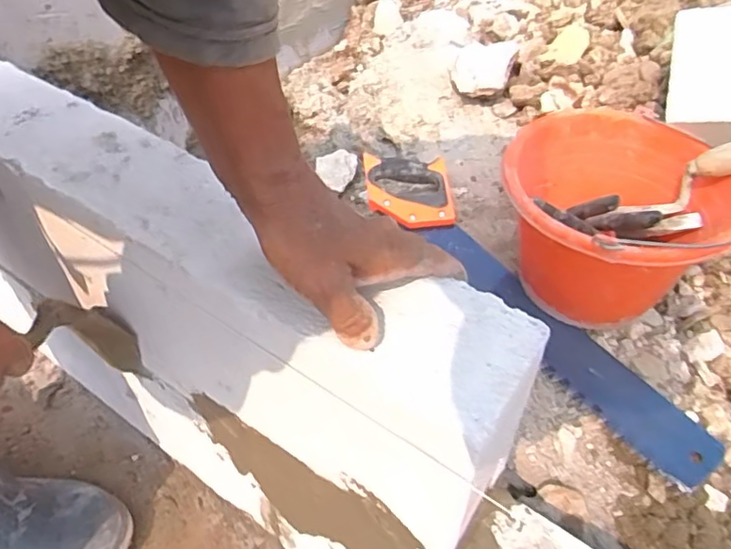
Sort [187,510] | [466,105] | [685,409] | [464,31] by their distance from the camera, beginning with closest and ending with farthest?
[685,409], [187,510], [466,105], [464,31]

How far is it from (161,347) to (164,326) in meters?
0.04

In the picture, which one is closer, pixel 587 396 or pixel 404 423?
pixel 404 423

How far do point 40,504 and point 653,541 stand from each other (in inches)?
23.84

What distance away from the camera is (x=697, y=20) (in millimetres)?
985

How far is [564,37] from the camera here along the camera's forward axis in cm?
98.7

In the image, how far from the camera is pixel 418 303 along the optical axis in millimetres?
374

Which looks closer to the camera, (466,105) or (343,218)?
(343,218)

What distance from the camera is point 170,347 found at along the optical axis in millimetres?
498

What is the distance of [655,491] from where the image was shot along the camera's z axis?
537 mm

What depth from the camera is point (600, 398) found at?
1.918 feet

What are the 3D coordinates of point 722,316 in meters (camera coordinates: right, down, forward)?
(0.381, 0.045, 0.621)

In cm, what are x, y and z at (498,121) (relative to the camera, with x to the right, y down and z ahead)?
(20.8, -23.8, 91.3)

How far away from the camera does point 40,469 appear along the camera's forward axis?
2.365ft

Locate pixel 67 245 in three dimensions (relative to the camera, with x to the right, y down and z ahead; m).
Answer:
(-0.248, -0.024, 0.502)

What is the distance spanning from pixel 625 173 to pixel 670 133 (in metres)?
0.07

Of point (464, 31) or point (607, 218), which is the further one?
point (464, 31)

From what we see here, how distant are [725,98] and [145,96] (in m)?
0.92

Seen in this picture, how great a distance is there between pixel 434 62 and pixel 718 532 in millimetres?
796

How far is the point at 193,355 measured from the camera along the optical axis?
0.48 m

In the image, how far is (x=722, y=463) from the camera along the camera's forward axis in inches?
21.16

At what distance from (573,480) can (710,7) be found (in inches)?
33.08

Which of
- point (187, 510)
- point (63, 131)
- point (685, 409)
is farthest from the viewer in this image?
point (187, 510)
